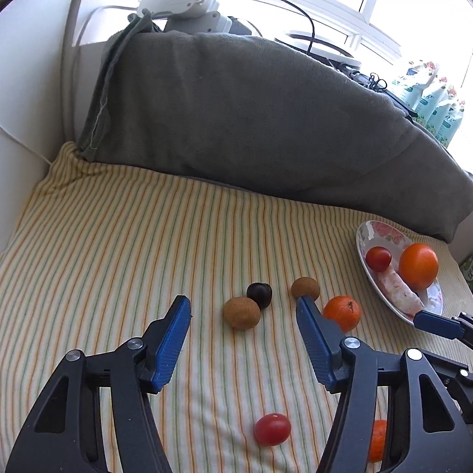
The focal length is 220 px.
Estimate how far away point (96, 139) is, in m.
0.196
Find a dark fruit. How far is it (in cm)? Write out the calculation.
Location: (259, 293)
Edge pixels: (251, 284), (270, 303)
Size in the image = sqrt((270 - 251)^2 + (303 - 284)^2) = 27 px
Real size ≈ 2.3 cm
Distance = focal length * real size / size in the image = 220 * 2.3 / 27 = 18.7 cm
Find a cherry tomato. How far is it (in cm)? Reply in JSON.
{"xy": [272, 429], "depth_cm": 10.5}
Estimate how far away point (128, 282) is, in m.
0.171
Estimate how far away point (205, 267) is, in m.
0.203
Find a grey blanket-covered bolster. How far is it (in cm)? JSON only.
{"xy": [266, 120], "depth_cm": 22.4}
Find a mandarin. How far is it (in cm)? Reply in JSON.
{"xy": [341, 313], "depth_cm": 17.7}
